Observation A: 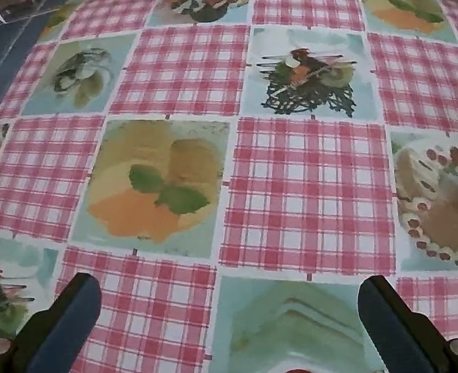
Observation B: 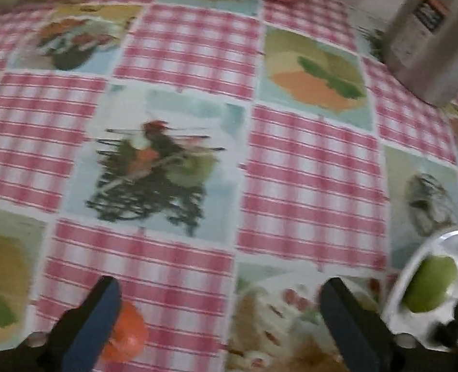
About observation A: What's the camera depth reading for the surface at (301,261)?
Roughly 21.7 centimetres.
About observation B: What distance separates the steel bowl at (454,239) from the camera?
Roughly 19.4 centimetres.
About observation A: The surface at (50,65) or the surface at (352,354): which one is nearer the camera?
The surface at (352,354).
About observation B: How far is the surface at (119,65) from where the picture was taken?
Roughly 23.6 centimetres.
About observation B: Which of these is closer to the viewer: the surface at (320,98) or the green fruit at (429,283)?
The green fruit at (429,283).
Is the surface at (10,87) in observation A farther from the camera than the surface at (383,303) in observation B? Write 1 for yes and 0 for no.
1
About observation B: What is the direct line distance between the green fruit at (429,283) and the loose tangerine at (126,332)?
Roughly 20.7 centimetres.
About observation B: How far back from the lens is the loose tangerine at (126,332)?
Roughly 13.4 centimetres.
